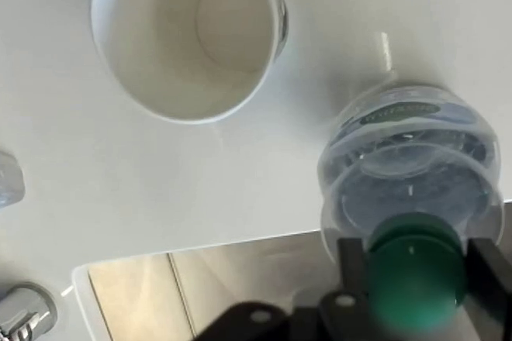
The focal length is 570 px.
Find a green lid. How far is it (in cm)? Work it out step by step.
Position in the image: (416, 276)
Opposite edges: (412, 214), (420, 331)
Apparent span = √((420 - 412)² + (331 - 214)²) = 117 px
True span ≈ 3.6 cm
Distance from the camera = focal length × true span / apparent span = 570 × 3.6 / 117 = 17.5 cm
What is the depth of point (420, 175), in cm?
20.7
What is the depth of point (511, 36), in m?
0.344
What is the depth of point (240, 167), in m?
0.399
